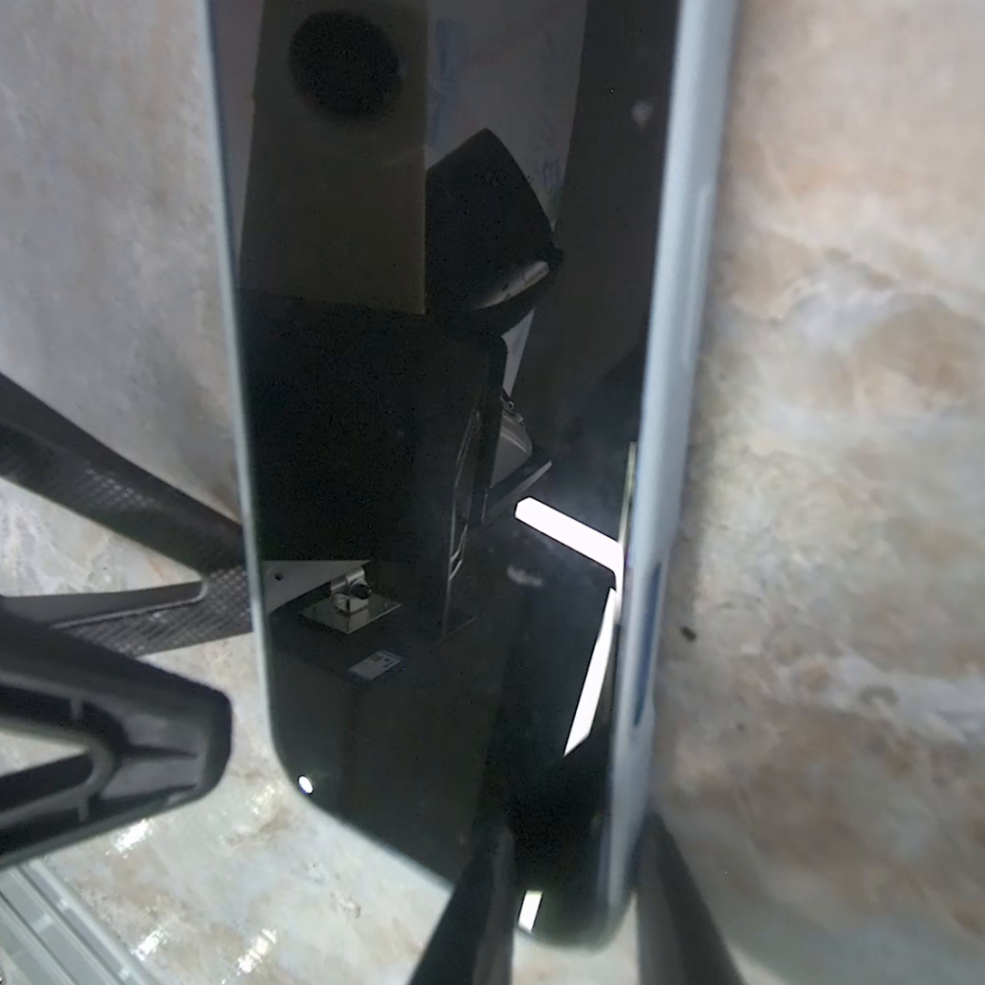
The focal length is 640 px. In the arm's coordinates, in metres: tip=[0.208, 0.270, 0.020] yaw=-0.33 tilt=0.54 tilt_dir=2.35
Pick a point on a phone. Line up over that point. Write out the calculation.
Phone: at (468, 93)
Where the gripper would land: (568, 865)
Offset right in the image ~ -0.011 m
Offset up in the image ~ 0.098 m
Image right, in the arm's axes = (cos(yaw), sin(yaw)) = (cos(-0.33), sin(-0.33)) = (0.946, -0.324)
Image up, in the arm's axes = (-sin(yaw), cos(yaw)) = (0.324, 0.946)
Move = offset right * image right + offset up * image up = -0.011 * (0.946, -0.324) + 0.098 * (0.324, 0.946) = (0.021, 0.096) m
Goal = tip + move = (0.208, 0.270) + (0.021, 0.096) = (0.229, 0.366) m
Length of the move = sqrt(0.021**2 + 0.096**2) = 0.098 m
Lined up to begin with (within 0.02 m)? 0.098 >= 0.02, so no
